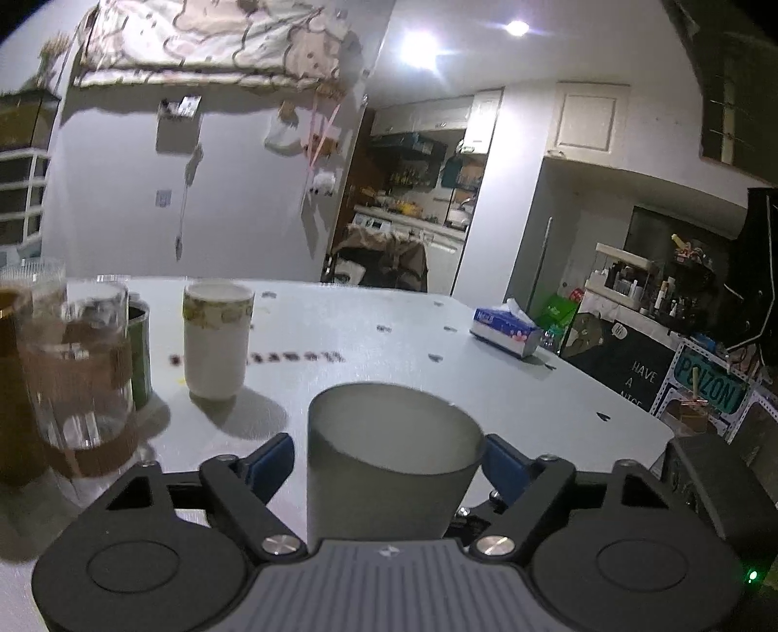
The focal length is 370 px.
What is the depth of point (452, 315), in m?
0.798
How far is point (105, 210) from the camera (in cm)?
85.7
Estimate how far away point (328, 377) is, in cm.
41.1
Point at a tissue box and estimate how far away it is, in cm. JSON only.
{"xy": [498, 327], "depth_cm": 63.5}
